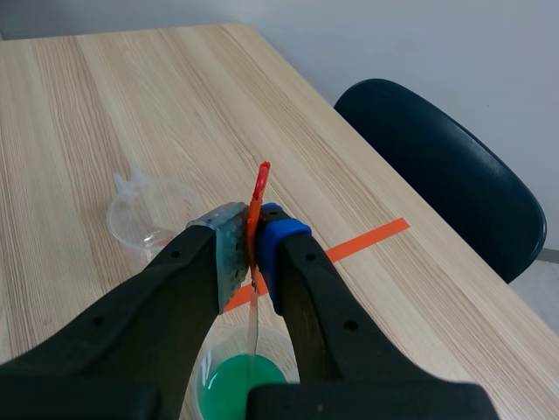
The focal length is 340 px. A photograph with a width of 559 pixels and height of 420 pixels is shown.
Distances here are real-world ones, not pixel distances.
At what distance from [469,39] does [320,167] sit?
0.579m

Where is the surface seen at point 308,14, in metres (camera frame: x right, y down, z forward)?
(0.058, -0.468, 0.820)

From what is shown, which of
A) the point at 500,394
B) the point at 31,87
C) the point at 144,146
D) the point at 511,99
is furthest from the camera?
the point at 511,99

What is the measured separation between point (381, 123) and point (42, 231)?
55.3 centimetres

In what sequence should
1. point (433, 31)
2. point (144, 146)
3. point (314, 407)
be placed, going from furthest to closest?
point (433, 31) > point (144, 146) > point (314, 407)

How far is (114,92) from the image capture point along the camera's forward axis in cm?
60.5

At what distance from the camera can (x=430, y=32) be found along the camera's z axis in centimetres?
81.7

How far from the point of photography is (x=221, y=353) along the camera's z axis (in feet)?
1.027

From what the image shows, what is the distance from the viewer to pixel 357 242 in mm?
472

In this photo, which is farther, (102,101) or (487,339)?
(102,101)

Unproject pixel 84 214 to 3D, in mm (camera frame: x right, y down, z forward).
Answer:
(-259, 9, 437)

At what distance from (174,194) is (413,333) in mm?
333

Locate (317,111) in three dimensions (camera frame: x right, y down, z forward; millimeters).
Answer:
(63, -185, 656)

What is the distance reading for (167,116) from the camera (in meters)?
0.582

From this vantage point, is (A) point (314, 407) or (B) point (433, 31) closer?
(A) point (314, 407)

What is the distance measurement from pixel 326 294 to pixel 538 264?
1.767 meters

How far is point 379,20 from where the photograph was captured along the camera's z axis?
81.1 centimetres

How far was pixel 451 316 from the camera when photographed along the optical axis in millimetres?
422

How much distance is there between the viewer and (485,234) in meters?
0.508

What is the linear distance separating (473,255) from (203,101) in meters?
0.515

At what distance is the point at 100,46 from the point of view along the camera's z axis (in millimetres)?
691

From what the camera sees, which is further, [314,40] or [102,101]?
[314,40]

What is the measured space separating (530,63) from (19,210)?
1.097 m
